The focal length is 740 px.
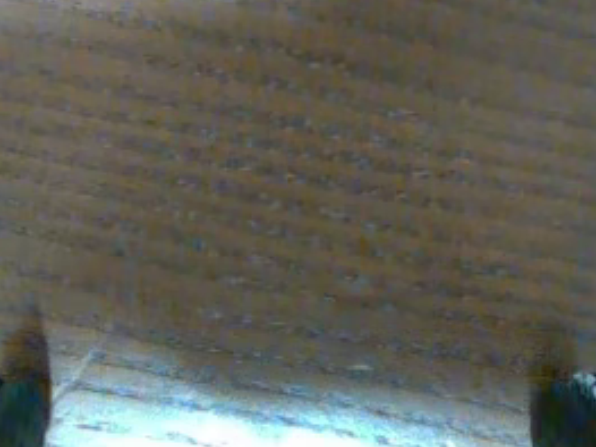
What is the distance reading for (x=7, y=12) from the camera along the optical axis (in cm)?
8.6

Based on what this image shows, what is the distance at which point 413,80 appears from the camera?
0.089 metres

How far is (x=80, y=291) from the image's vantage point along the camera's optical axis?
0.310 feet

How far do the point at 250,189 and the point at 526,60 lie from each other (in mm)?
37

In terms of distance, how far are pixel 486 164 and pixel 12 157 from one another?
0.192 ft

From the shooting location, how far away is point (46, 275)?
94mm

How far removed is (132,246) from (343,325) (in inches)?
1.13

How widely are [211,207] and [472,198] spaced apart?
1.28 inches

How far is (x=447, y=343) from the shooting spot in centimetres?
9.7

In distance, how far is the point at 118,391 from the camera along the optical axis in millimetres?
98

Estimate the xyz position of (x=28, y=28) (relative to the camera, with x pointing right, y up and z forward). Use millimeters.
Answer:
(-32, 23, 86)

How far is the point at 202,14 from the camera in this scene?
86 mm

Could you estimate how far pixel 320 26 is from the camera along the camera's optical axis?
0.285 ft

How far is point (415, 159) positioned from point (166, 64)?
3.3cm

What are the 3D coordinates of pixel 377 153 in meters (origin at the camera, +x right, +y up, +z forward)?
(0.010, 0.009, 0.091)

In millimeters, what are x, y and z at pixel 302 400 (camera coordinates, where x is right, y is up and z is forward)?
(1, -23, 99)

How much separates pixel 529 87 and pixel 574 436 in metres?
0.044

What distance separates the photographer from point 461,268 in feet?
0.311
